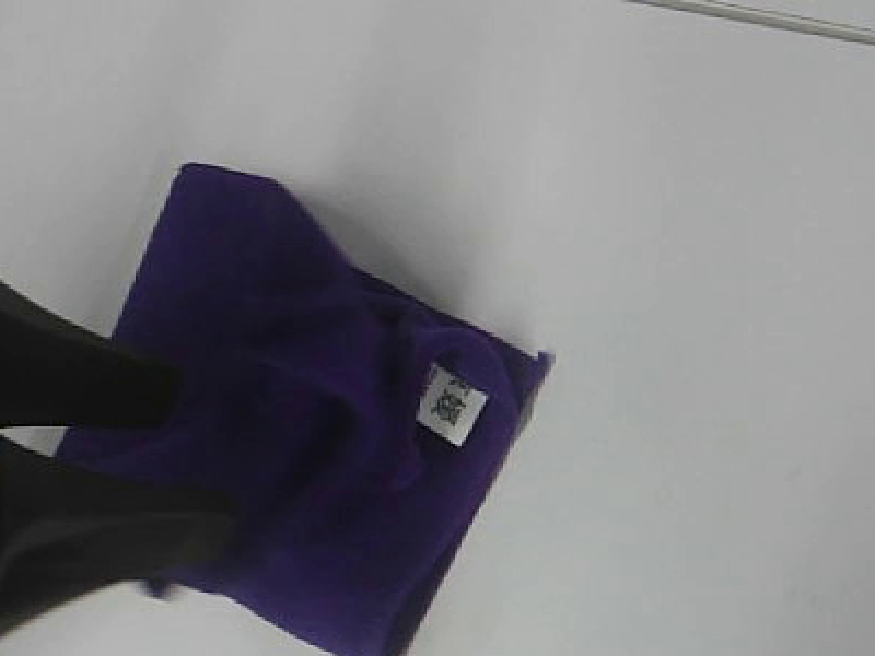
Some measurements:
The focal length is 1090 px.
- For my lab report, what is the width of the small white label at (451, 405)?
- I'd put it at 20 millimeters.
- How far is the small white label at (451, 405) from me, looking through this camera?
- The camera is 379 millimeters from the small white label at (451, 405).
